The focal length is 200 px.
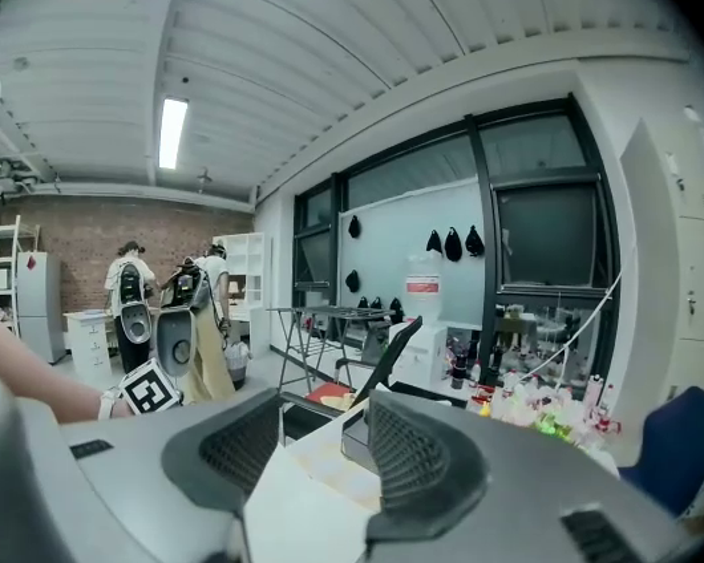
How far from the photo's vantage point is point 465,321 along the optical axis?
1.58 m

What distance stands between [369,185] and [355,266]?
101.9 centimetres

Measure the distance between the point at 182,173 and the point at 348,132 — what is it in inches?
109.05

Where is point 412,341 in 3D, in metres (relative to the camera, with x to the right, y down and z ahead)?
(0.378, 0.367, 1.200)

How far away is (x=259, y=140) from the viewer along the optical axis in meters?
2.13

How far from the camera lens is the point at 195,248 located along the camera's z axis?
9.765ft

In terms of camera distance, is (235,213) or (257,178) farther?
(235,213)

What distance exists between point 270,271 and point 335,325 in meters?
1.53

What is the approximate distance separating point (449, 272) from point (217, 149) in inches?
125.74

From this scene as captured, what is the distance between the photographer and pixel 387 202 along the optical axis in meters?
2.15

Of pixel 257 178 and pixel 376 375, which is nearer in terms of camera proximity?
pixel 376 375

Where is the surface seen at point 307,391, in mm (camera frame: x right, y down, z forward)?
(-441, 1138, 1871)

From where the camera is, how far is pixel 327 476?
28.1cm

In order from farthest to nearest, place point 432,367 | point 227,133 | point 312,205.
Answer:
point 312,205 > point 227,133 > point 432,367

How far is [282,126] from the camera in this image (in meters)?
1.97

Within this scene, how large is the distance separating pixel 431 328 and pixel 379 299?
3.290ft

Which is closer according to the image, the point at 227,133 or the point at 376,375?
the point at 376,375

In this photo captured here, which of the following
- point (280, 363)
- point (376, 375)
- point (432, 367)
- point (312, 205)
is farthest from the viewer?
point (312, 205)

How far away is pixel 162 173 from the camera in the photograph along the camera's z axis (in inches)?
87.71

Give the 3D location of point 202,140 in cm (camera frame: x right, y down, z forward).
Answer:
(-182.0, -185.8, 185.3)

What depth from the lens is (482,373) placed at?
1288mm

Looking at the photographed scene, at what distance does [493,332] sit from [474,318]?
19.5 cm

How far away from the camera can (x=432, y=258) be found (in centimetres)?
123.5
